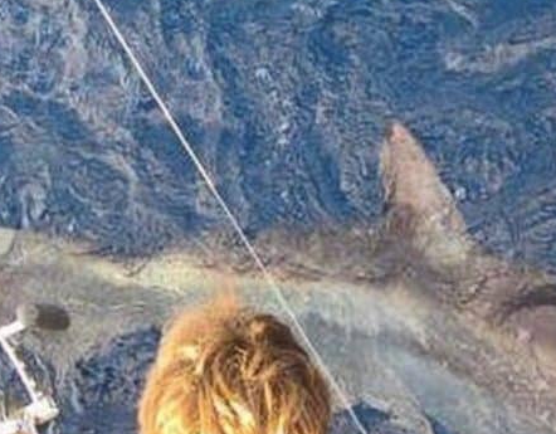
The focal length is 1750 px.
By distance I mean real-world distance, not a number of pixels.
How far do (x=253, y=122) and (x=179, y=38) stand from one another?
405 mm

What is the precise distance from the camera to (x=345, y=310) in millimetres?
4463

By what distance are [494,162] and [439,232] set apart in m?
0.32

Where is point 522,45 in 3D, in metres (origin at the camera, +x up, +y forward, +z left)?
(0.47, 4.86, -0.68)

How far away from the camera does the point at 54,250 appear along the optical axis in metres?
4.68

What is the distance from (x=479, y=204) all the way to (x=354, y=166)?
0.39 meters

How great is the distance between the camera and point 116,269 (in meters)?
4.64

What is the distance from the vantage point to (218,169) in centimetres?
490

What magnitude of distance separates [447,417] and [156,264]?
906 mm

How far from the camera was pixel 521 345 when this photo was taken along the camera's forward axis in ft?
13.9

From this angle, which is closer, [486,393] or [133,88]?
[486,393]

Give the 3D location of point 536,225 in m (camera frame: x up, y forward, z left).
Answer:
(-0.02, 4.51, -0.67)

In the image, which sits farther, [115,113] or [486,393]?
[115,113]

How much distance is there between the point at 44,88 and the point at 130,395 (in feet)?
3.74

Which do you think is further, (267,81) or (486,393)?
(267,81)

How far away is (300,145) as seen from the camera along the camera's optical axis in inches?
192

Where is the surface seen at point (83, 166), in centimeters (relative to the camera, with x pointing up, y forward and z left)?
(14, 500, 55)

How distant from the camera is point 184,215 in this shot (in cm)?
481

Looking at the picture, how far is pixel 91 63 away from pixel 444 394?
5.29 ft

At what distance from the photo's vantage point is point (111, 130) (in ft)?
16.6

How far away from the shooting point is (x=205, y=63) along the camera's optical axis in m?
5.11
